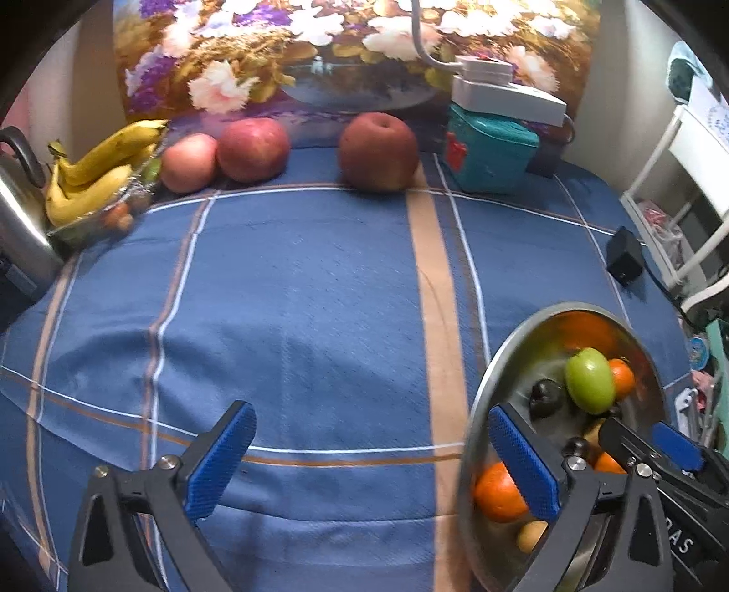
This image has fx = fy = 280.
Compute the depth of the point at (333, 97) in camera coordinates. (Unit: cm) The camera is 23.3 centimetres from the point at (333, 97).
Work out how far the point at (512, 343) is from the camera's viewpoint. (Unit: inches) Roughly 6.1 inches from the viewpoint.
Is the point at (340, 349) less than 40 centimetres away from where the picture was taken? Yes
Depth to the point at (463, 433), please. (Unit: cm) Estimated at 16.1 centimetres.
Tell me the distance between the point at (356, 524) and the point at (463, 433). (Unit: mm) Estimated: 88 millimetres.
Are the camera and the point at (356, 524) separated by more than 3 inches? Yes
